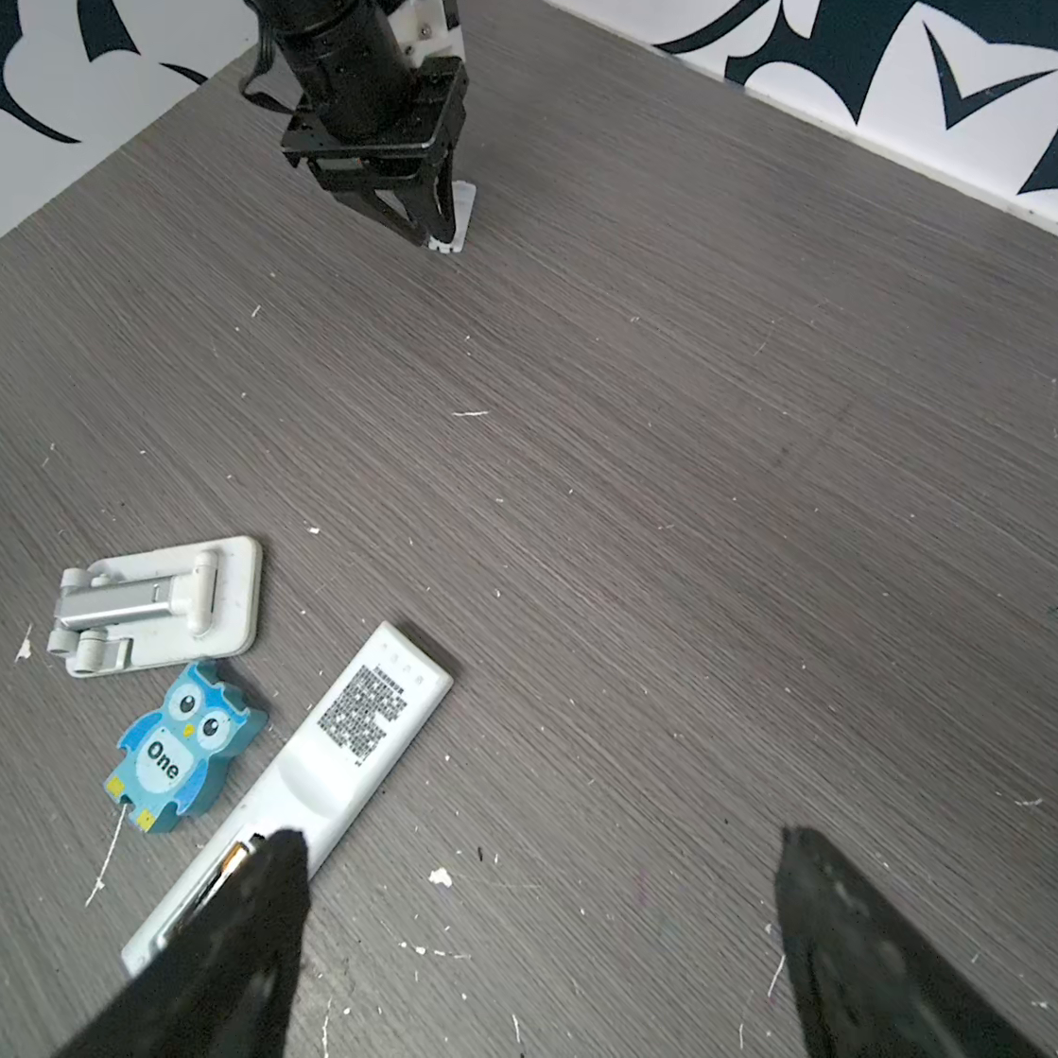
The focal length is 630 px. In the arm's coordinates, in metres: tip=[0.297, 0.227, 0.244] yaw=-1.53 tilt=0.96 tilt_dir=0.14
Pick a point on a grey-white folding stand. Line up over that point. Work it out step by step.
Grey-white folding stand: at (161, 600)
Spot straight below the gripper: (605, 857)
Error right in the image ≈ -0.237 m
Error up in the image ≈ 0.119 m
Image right, in the arm's axes = (cos(yaw), sin(yaw)) = (cos(-1.53), sin(-1.53)) = (0.041, -0.999)
Image up, in the arm's axes = (-sin(yaw), cos(yaw)) = (0.999, 0.041)
Move = error right × image right + error up × image up = -0.237 × (0.041, -0.999) + 0.119 × (0.999, 0.041) = (0.109, 0.242) m
New position = tip + move = (0.297, 0.227) + (0.109, 0.242) = (0.406, 0.469) m
Distance to move = √(0.109² + 0.242²) = 0.265 m
Lined up before the move (within 0.02 m)? 0.265 ≥ 0.02, so no
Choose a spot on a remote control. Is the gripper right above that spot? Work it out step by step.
Remote control: at (357, 739)
Spot straight below the gripper: (605, 857)
Error right in the image ≈ -0.119 m
Error up in the image ≈ 0.049 m
Image right, in the arm's axes = (cos(yaw), sin(yaw)) = (cos(-1.53), sin(-1.53)) = (0.041, -0.999)
Image up, in the arm's axes = (-sin(yaw), cos(yaw)) = (0.999, 0.041)
Move = error right × image right + error up × image up = -0.119 × (0.041, -0.999) + 0.049 × (0.999, 0.041) = (0.044, 0.121) m
New position = tip + move = (0.297, 0.227) + (0.044, 0.121) = (0.341, 0.348) m
Distance to move = √(0.044² + 0.121²) = 0.129 m
Lined up (within 0.02 m)? 0.129 ≥ 0.02, so no
